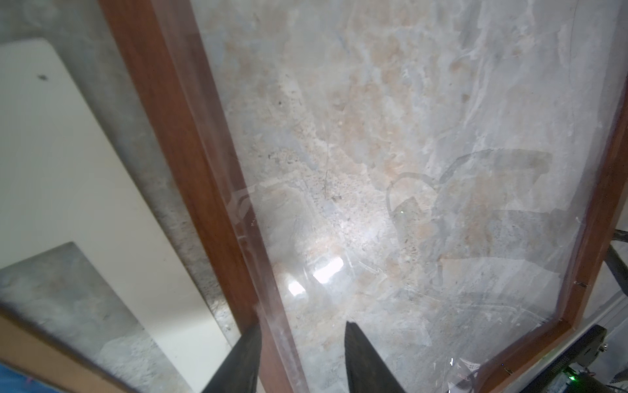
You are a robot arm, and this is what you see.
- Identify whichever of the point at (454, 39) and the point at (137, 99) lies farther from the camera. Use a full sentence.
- Checking the point at (454, 39) against the point at (137, 99), the farther from the camera turns out to be the point at (454, 39).
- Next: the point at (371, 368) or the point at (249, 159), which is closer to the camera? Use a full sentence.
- The point at (371, 368) and the point at (249, 159) differ in depth, and the closer of them is the point at (371, 368).
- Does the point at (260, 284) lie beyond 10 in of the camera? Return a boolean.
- false
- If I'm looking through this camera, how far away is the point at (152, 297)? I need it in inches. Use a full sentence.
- The point at (152, 297) appears at a camera distance of 3.6 in.
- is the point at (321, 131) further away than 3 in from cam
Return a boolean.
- true
